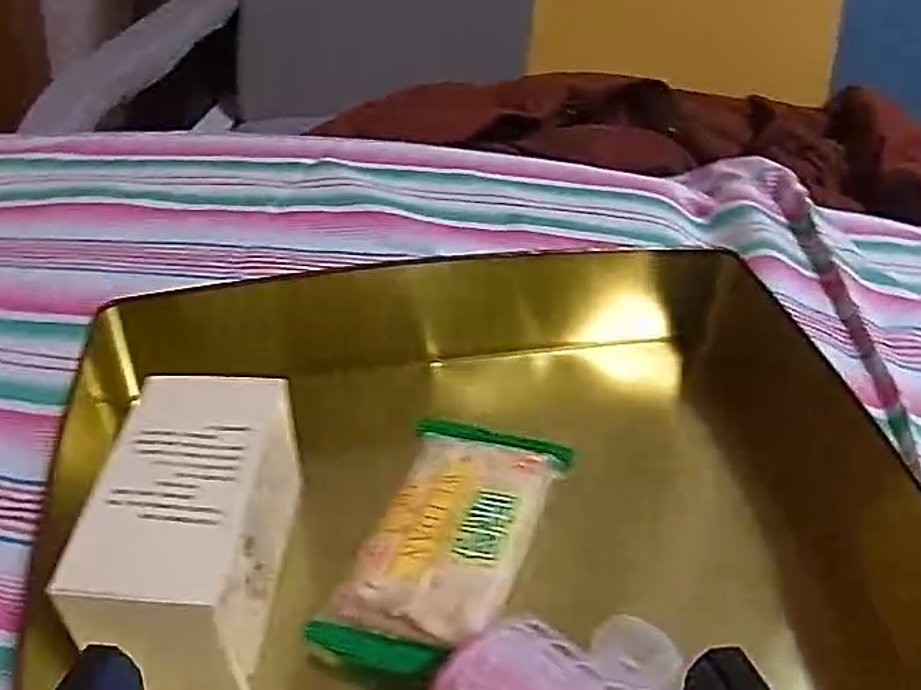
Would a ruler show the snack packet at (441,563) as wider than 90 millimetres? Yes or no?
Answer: No
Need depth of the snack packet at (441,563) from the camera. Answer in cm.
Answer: Roughly 26.0 centimetres from the viewpoint.
